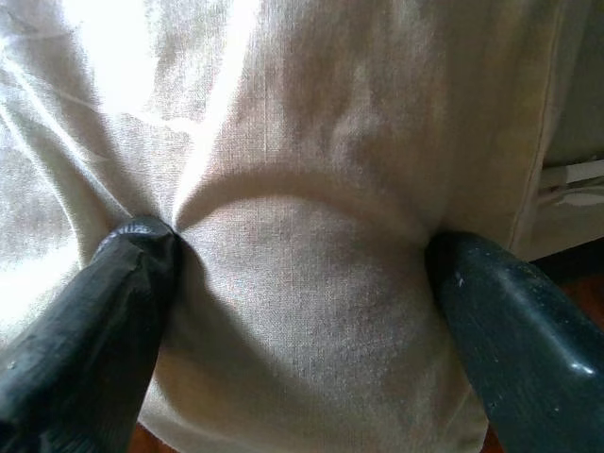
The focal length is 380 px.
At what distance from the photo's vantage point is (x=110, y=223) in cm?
9.3

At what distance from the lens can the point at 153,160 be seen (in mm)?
86

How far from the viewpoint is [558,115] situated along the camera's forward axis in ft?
0.300

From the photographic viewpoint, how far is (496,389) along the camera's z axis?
71 millimetres

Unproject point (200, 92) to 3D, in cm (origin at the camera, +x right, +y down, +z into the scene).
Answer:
(-2.0, -2.6, 7.6)

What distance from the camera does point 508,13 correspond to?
76 millimetres

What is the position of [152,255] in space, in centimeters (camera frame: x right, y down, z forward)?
(-3.1, 0.7, 7.8)

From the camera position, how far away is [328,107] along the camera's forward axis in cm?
7.2

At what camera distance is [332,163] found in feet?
0.245

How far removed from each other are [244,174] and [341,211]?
0.84 inches

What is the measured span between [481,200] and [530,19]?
4.1 centimetres

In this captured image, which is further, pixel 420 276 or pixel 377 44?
pixel 420 276

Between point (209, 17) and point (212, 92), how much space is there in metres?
0.014

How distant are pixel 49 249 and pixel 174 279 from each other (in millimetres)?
40

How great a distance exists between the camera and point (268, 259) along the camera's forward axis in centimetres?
8.2

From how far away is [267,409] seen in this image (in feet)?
0.297

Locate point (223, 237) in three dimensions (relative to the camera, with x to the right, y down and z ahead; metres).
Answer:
(-0.017, 0.004, 0.084)

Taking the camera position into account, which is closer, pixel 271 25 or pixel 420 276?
pixel 271 25

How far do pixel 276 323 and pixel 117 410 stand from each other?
0.034 meters

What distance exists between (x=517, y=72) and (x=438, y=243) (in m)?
0.043
